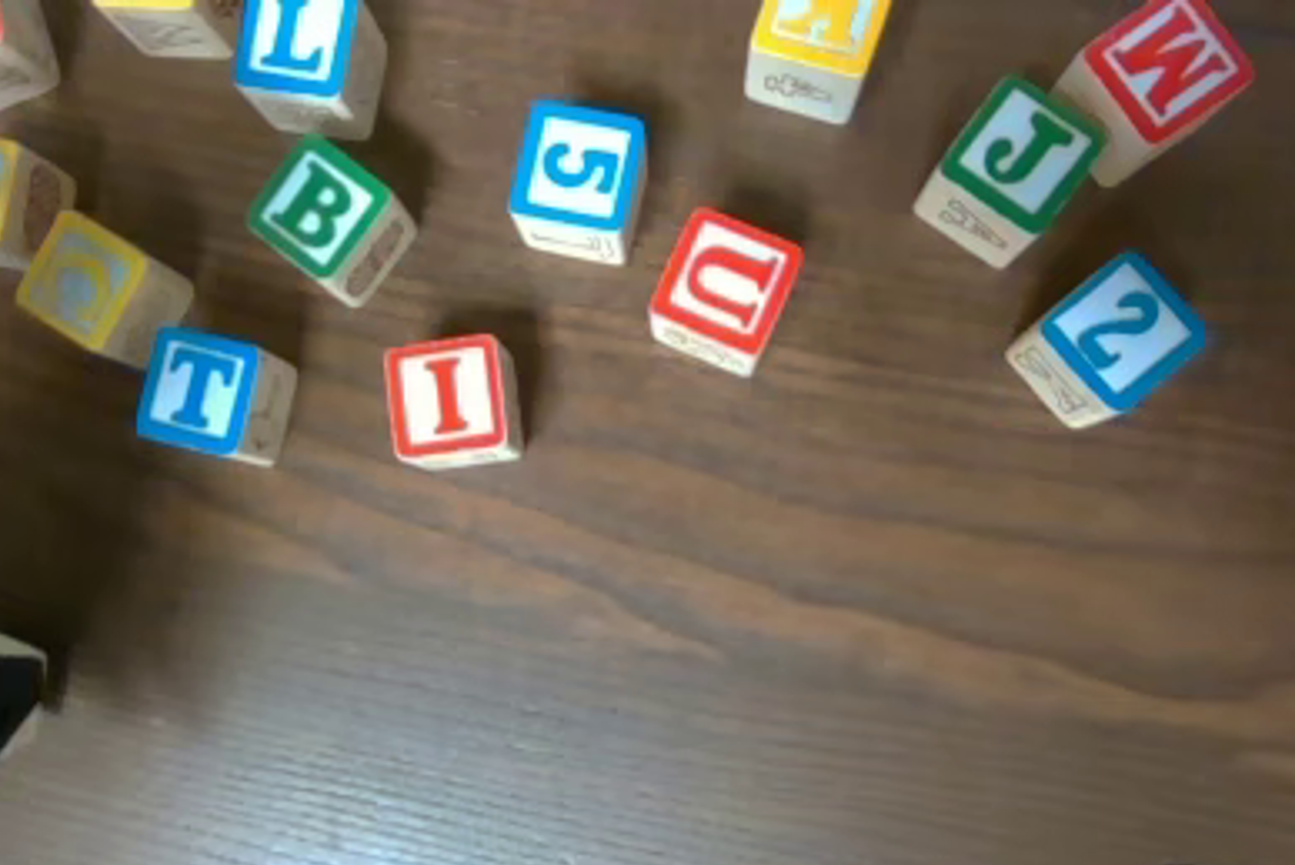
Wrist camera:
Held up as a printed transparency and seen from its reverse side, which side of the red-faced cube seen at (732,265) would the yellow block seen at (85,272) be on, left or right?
right
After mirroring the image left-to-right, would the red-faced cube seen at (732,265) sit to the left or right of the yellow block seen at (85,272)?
left
